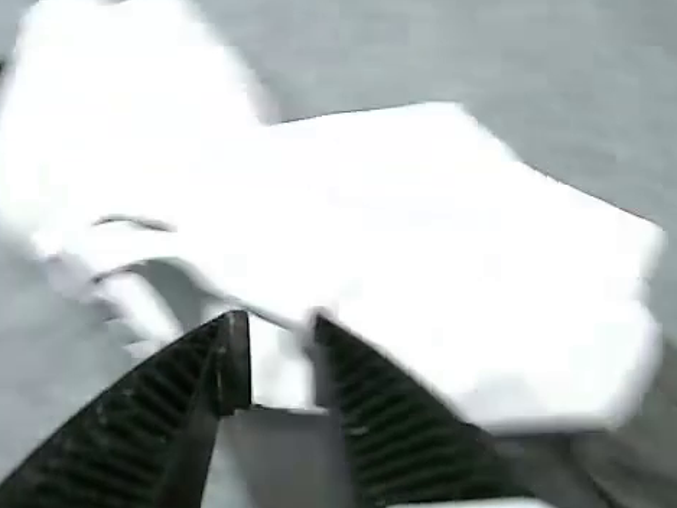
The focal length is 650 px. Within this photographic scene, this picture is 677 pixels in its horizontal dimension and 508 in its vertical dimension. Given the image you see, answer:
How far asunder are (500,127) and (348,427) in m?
0.243

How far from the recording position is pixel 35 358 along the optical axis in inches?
10.82

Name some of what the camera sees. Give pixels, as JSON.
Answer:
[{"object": "white shirt", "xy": [322, 209]}]

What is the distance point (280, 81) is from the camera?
0.303 metres

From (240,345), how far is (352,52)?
0.712ft

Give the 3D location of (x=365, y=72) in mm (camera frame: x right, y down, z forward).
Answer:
(13, -85, 308)

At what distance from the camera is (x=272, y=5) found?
1.006ft

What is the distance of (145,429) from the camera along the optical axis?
0.315ft

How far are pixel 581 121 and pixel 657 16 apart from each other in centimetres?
6.5

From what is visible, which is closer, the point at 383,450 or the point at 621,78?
the point at 383,450

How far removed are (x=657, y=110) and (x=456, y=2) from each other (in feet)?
0.345

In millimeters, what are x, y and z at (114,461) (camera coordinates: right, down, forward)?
(-30, 28, 88)

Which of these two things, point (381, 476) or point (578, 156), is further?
point (578, 156)

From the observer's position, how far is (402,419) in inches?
3.90

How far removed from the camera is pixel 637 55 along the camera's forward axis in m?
0.320

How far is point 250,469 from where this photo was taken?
0.274 meters

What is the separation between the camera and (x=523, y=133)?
0.316 m
